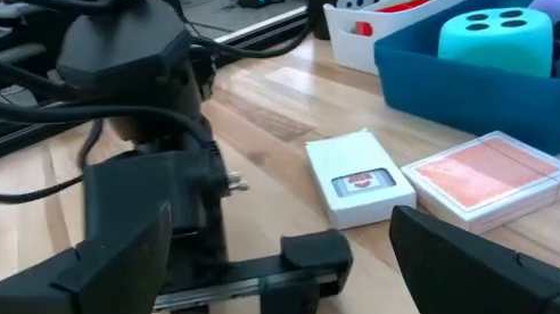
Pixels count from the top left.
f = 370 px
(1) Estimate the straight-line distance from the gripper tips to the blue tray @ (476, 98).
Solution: 271 millimetres
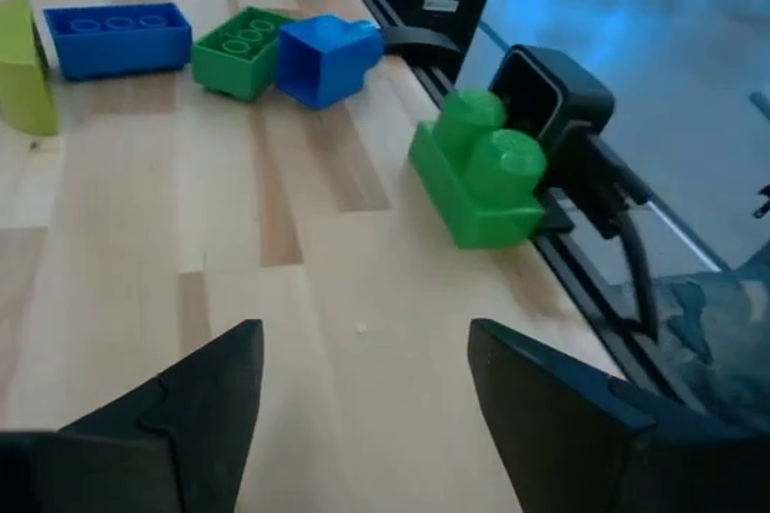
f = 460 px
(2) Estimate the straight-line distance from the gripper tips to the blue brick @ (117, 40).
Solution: 201 millimetres
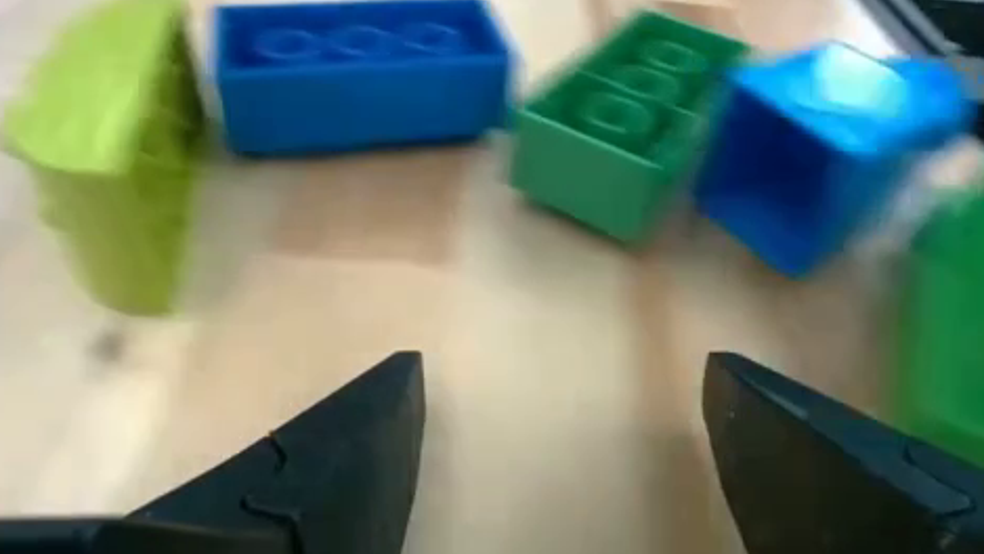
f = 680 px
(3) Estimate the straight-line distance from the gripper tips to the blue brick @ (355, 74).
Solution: 80 millimetres
